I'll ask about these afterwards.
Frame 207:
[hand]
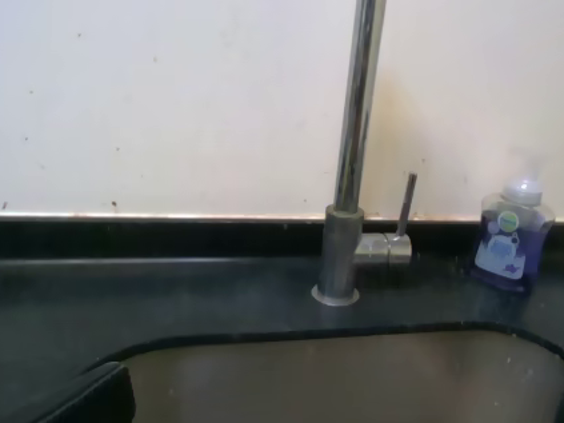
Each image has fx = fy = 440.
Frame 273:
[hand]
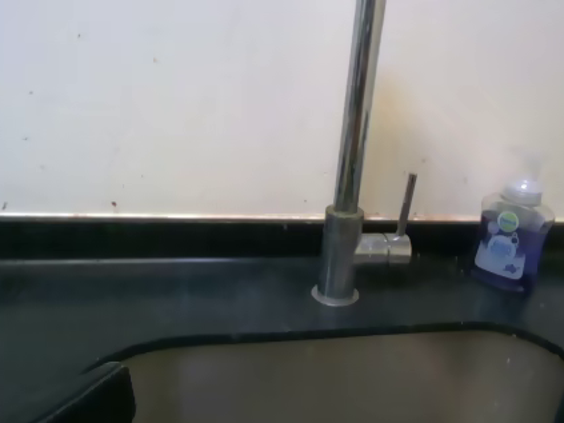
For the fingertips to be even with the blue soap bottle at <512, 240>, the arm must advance 36.7 centimetres.
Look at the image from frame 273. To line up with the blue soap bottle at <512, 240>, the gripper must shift right.
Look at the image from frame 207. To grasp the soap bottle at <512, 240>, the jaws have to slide right.
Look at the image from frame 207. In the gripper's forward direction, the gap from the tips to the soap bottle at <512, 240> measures 36.7 centimetres.
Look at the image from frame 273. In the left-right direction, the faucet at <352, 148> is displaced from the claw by 0.2 centimetres right.
